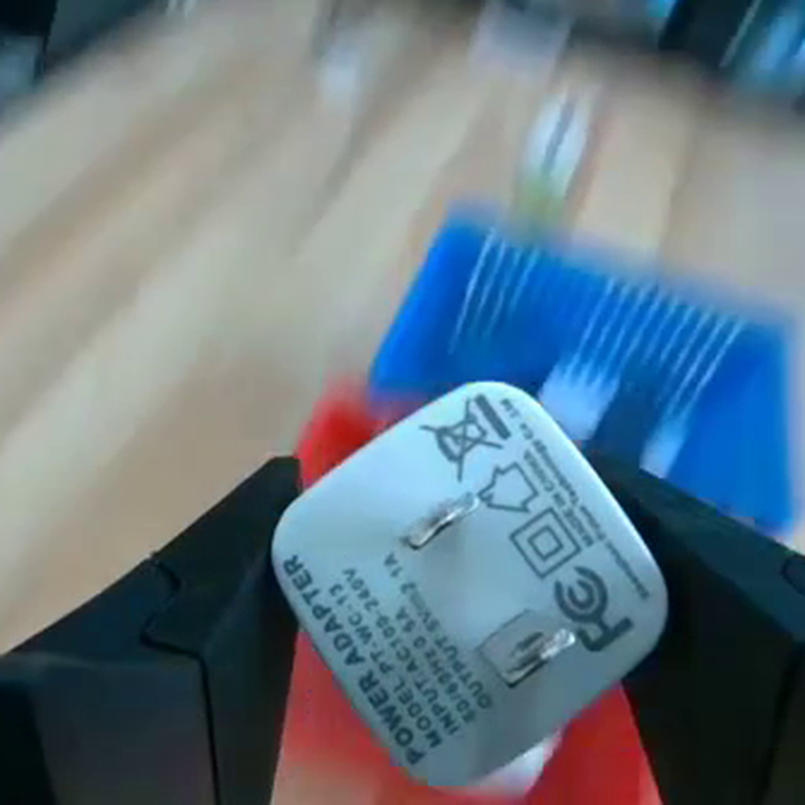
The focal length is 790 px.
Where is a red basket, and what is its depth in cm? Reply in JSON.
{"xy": [599, 770], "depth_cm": 24.0}
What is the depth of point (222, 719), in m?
0.07
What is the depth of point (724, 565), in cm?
7.2
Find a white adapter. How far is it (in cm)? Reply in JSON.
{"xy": [467, 565], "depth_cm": 7.8}
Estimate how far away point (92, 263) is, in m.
0.37
